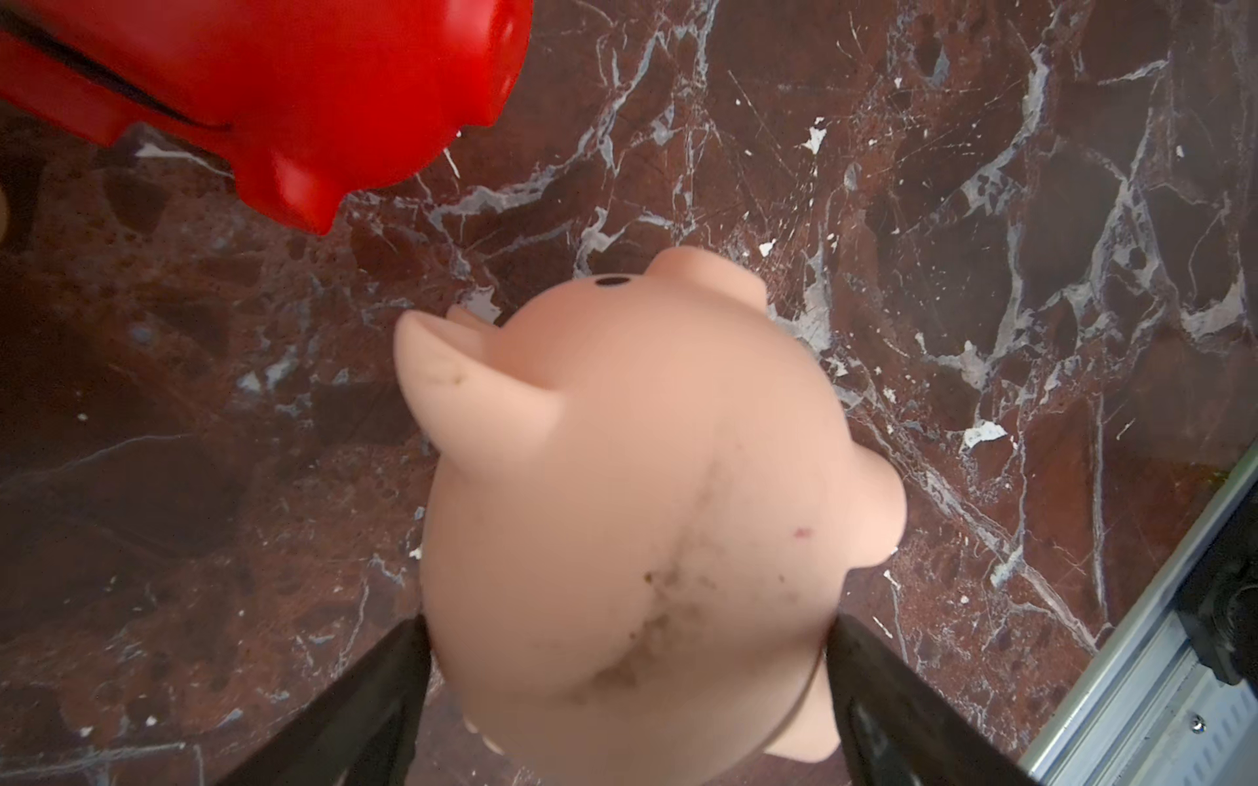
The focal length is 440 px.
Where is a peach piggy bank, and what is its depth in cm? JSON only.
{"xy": [661, 500], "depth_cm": 7.1}
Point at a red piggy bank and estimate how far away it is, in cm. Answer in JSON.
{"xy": [329, 93], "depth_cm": 8.4}
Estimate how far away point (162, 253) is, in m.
0.131
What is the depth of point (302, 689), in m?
0.145
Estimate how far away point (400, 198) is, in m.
0.147
